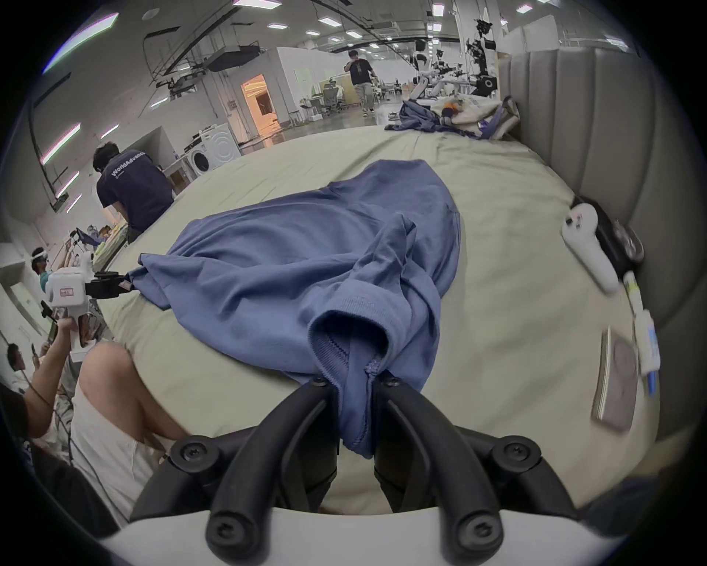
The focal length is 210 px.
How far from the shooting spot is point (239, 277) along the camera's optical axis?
20.7 cm

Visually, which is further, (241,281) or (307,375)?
(241,281)

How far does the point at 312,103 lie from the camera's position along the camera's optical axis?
4.74m

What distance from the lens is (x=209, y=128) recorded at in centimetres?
204.7

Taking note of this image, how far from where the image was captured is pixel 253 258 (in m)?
0.25

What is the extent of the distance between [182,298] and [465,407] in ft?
1.11

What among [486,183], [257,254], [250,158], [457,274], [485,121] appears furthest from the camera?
[250,158]

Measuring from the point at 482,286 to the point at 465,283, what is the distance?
18 mm

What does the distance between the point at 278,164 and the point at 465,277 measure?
67.9 centimetres

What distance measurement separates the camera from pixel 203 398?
15.7cm

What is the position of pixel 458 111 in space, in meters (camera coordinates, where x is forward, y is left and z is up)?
(0.517, -0.375, 0.610)

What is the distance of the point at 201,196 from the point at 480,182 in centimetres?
92.7

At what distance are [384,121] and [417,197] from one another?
4.06 m

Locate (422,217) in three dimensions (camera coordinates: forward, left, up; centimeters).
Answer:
(22.9, -8.0, 7.7)

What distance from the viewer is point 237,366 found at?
0.18 m

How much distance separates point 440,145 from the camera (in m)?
0.45

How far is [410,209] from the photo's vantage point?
0.25 metres

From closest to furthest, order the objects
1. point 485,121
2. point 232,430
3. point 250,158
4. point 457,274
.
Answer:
point 232,430, point 457,274, point 485,121, point 250,158

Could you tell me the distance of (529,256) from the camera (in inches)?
7.30

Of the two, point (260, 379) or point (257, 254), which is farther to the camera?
point (257, 254)

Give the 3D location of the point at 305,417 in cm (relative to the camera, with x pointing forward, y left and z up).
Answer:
(6.7, 1.8, -5.0)

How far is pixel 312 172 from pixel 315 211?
245mm
